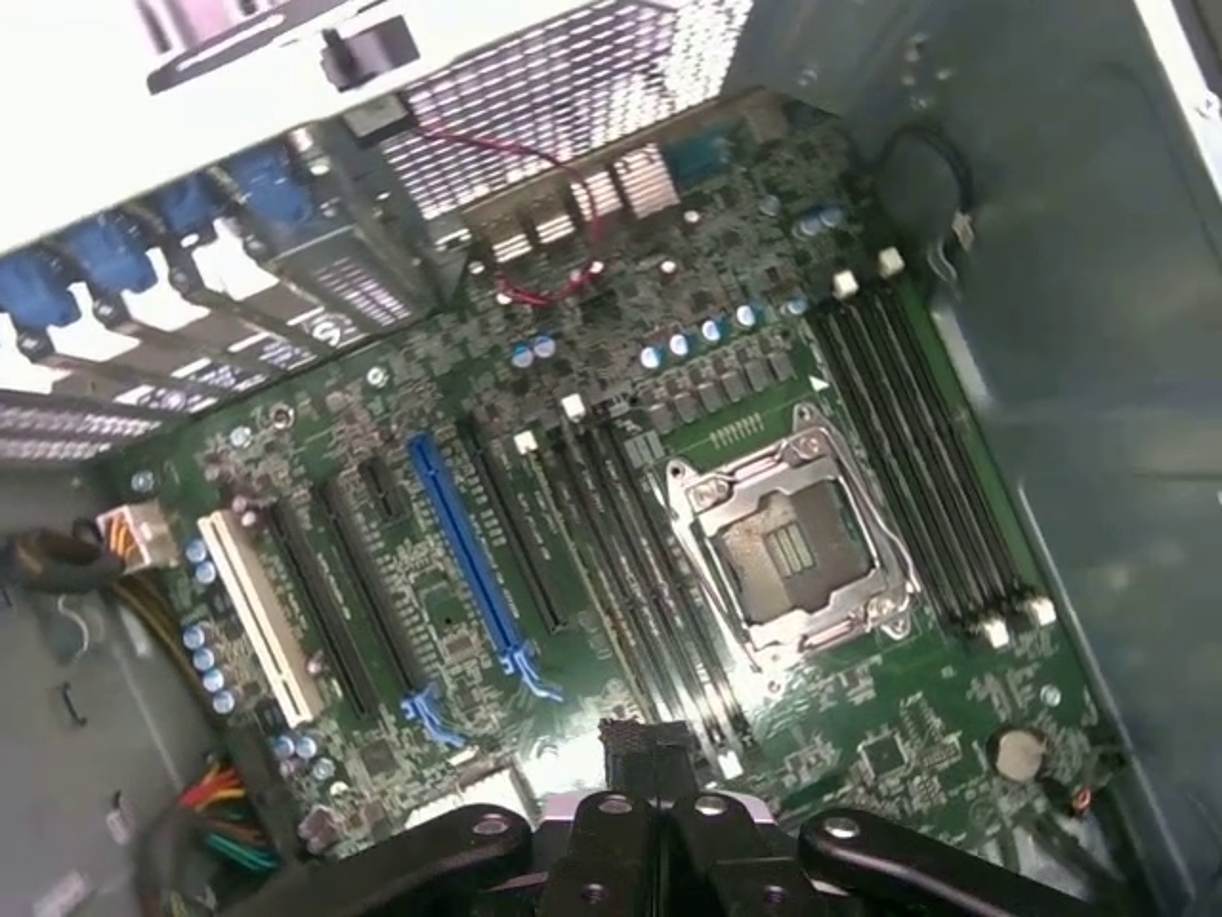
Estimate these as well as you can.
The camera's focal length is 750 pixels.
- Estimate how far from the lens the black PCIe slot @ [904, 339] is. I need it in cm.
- 30.2 cm
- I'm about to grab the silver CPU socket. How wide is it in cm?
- 7.5 cm
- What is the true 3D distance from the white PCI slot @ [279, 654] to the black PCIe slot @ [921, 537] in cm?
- 25.4 cm
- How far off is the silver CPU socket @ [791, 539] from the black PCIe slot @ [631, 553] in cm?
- 6.5 cm
